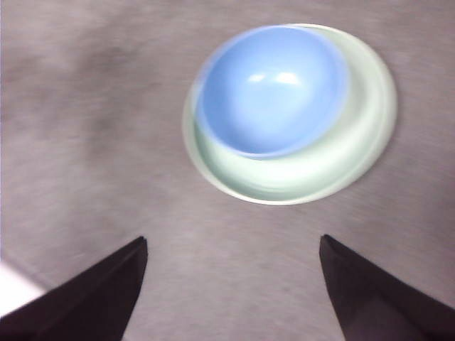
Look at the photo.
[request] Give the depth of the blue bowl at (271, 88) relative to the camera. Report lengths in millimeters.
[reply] 362 mm
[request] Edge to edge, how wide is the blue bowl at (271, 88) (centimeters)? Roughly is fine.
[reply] 14 cm
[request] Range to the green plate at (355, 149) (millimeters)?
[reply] 309 mm
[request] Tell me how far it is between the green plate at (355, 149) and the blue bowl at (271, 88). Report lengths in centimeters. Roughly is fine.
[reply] 12 cm
